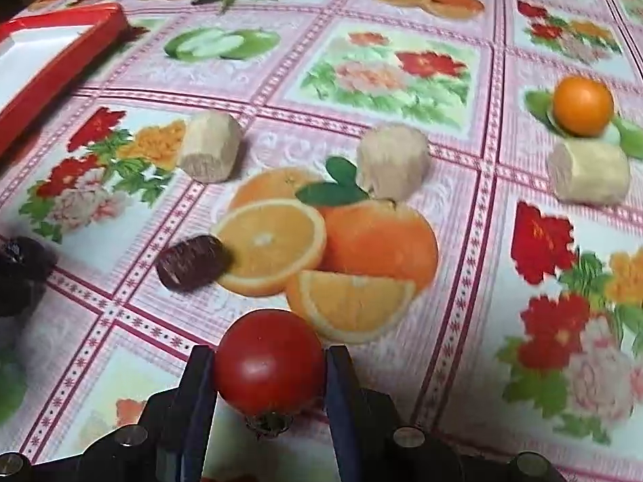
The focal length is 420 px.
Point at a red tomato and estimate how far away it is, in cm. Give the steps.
Pixel: (269, 356)
Opposite edges: (214, 364), (323, 360)
Apparent span = sqrt((323 - 214)^2 + (364 - 360)^2) = 109 px
Actual span: about 3.0 cm
Depth = focal length * actual span / apparent span = 420 * 3.0 / 109 = 11.6 cm
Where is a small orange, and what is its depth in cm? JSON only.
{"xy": [582, 105], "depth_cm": 15.1}
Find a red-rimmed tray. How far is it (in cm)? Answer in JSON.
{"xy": [2, 84], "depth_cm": 30.6}
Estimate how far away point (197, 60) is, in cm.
24.9
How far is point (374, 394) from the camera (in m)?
0.10
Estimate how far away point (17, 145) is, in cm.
24.2
